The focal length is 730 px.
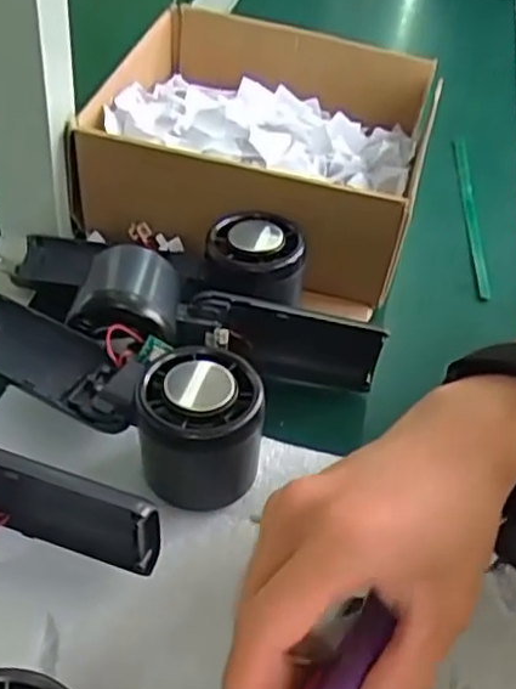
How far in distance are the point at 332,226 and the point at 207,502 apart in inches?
7.15

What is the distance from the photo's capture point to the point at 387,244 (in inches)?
17.40

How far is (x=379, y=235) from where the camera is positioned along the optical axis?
1.432 ft

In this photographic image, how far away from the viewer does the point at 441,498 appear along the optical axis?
239mm

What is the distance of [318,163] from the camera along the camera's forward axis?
1.662 feet

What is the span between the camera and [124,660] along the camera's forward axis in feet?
0.90

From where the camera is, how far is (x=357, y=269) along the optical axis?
17.89 inches

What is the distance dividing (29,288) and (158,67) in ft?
0.79

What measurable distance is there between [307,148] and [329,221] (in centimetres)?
8.9

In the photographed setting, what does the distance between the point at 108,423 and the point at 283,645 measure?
6.19 inches

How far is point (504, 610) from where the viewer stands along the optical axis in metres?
0.31

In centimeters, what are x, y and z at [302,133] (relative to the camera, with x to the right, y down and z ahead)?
(2.8, -12.9, 51.1)

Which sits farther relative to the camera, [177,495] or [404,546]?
[177,495]

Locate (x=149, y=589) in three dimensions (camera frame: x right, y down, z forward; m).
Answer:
(-0.046, 0.103, 0.293)

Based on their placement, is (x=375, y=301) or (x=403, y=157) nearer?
(x=375, y=301)

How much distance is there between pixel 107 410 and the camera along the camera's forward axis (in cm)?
33.2

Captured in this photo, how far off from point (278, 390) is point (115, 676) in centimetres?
18.7

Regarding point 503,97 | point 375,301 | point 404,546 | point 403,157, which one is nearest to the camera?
point 404,546

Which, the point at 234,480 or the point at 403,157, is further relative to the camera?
the point at 403,157

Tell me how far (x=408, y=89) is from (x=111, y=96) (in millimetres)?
236

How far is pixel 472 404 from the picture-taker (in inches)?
11.17

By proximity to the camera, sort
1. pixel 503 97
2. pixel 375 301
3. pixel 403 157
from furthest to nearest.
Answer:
pixel 503 97, pixel 403 157, pixel 375 301

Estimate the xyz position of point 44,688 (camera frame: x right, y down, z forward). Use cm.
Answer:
(-6.8, 10.8, 21.1)
